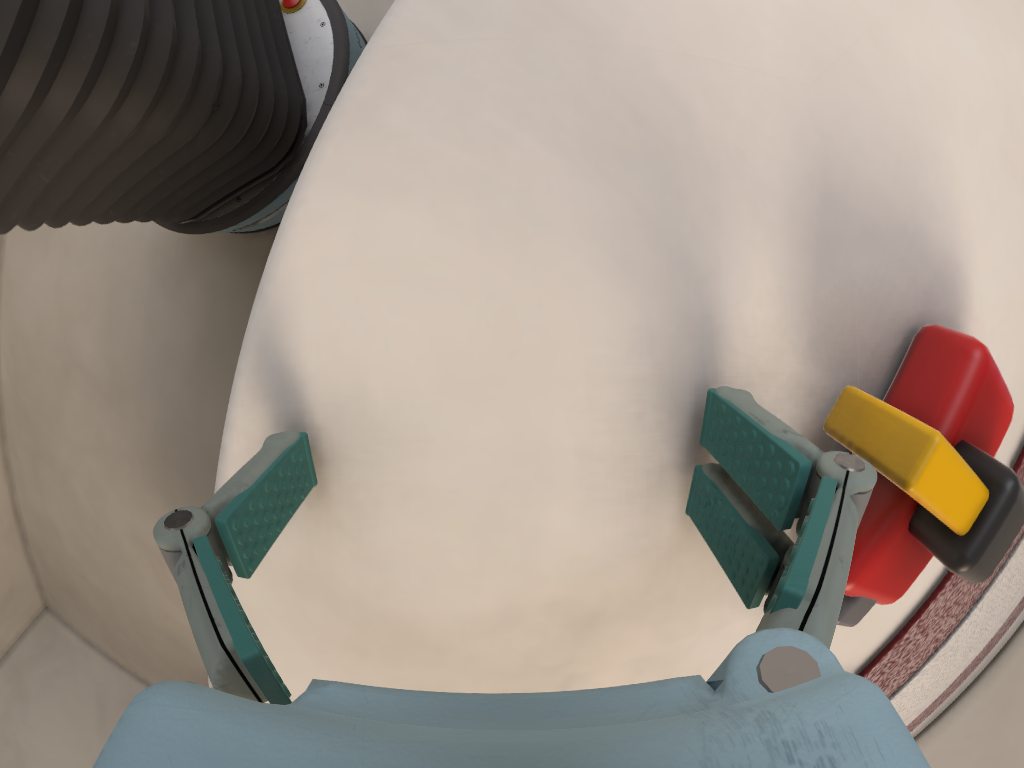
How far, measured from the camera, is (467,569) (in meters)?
0.15

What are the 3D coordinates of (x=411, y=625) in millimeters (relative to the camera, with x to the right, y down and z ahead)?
(-42, 101, 162)

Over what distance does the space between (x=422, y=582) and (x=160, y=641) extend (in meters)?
2.12

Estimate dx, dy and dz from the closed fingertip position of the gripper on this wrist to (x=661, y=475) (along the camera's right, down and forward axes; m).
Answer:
(0.053, 0.008, 0.013)

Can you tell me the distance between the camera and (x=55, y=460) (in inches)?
37.98

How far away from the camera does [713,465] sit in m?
0.13

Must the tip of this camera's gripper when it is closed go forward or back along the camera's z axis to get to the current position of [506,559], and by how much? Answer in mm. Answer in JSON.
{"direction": "forward", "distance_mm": 22}

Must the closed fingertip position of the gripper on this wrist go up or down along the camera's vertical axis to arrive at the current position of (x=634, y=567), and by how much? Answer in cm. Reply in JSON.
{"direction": "down", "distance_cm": 4.8}

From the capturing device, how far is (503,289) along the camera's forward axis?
0.12 m

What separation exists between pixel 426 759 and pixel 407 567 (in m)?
0.13

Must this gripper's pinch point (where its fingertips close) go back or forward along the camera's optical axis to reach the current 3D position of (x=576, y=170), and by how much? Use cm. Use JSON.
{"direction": "back", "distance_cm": 1.8}

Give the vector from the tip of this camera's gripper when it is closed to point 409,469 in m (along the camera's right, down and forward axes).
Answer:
(-0.031, 0.005, 0.009)

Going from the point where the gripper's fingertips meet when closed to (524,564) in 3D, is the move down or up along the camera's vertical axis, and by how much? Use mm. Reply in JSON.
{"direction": "down", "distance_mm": 43}

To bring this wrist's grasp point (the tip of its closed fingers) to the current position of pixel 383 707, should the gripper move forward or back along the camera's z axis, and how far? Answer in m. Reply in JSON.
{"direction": "back", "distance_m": 0.094}

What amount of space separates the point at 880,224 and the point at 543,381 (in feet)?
0.46

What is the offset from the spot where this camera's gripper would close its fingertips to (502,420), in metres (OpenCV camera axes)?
(-0.001, -0.011, 0.005)

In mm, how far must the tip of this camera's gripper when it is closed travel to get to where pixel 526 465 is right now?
12

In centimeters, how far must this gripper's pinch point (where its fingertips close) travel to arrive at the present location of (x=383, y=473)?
4.2

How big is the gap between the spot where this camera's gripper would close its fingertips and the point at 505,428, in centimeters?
1.0

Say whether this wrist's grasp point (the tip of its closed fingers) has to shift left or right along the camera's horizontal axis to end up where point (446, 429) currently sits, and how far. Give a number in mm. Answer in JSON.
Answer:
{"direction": "left", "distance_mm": 18}
